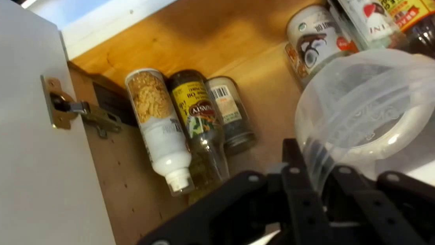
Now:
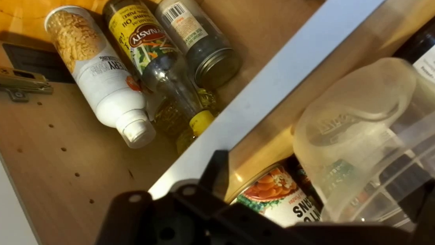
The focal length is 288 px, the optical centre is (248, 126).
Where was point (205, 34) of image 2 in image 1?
[240, 117]
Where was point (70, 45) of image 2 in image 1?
[149, 102]
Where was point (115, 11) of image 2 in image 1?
[183, 82]
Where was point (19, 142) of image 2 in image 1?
[104, 175]
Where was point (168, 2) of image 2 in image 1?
[217, 82]
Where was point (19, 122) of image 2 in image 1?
[103, 156]
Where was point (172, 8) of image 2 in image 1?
[220, 89]
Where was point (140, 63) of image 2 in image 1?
[194, 129]
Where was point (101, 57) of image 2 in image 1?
[171, 119]
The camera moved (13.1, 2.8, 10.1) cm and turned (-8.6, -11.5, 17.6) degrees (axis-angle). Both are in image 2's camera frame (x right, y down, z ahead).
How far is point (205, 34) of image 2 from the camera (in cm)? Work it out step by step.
Match in image 1: (240, 117)
Lens distortion: small
Without the rotation = (240, 117) rotated by (8.6, 11.5, -17.6) degrees = (289, 67)
Parallax in x = 289 − 205 = 84 px
Pixels from centre = 289 − 248 = 41 px
Depth = (focal length × move right − pixels from centre × move ahead) / parallax = (288 × 13.1 − 41 × 10.1) / 84 = (3772.8 − 414.1) / 84 = 3358.7 / 84 = 40.0 cm
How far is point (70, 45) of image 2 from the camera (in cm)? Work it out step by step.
Match in image 1: (149, 102)
Lens distortion: small
Without the rotation = (149, 102) rotated by (8.6, 11.5, -17.6) degrees = (199, 82)
Parallax in x = 199 − 70 = 129 px
Pixels from centre = 199 − 248 = -49 px
Depth = (focal length × move right − pixels from centre × move ahead) / parallax = (288 × 13.1 − (-49) × 10.1) / 129 = (3772.8 − (-494.9)) / 129 = 4267.7 / 129 = 33.1 cm
